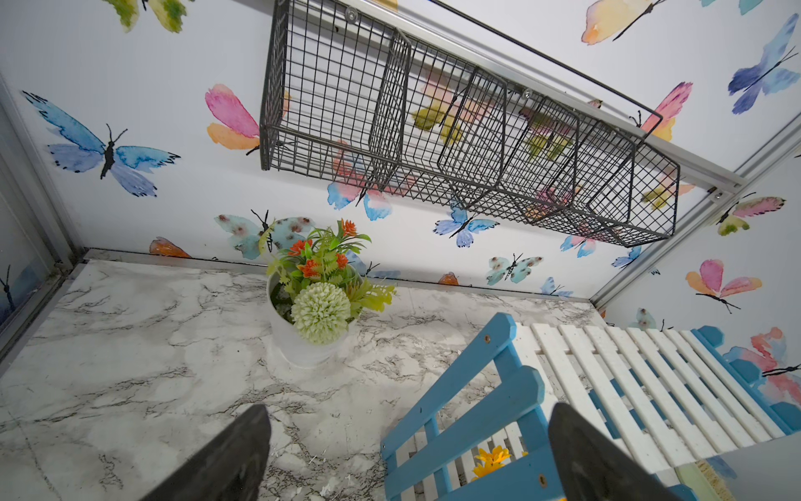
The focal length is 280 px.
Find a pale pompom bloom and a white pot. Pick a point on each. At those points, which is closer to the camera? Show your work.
Pale pompom bloom: pixel (321, 308), depth ≈ 30.2 cm
White pot: pixel (304, 353), depth ≈ 37.4 cm
Depths: 30.2 < 37.4
Answer: pale pompom bloom
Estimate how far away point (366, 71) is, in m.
0.345
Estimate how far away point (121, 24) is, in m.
0.291
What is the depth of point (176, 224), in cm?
44.9
